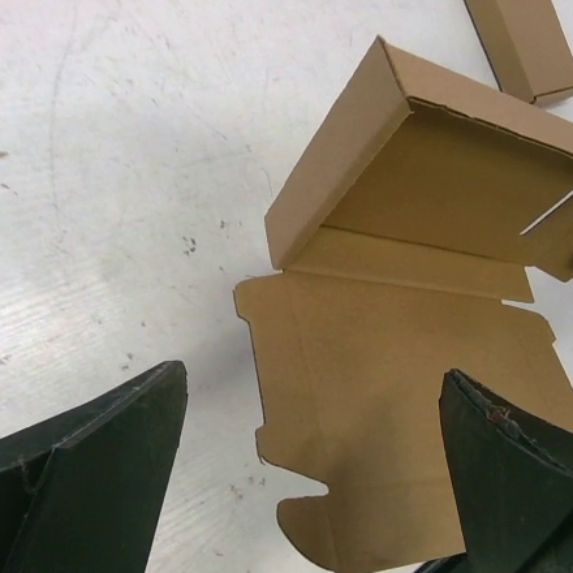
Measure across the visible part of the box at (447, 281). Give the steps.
Real size ≈ 15.6 cm
Endpoints: (326, 567), (524, 104)
Size in pixels = √((524 − 326)² + (567 − 104)²) = 504 px
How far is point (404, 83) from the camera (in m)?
0.128
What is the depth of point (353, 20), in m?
0.398
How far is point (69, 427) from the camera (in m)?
0.094
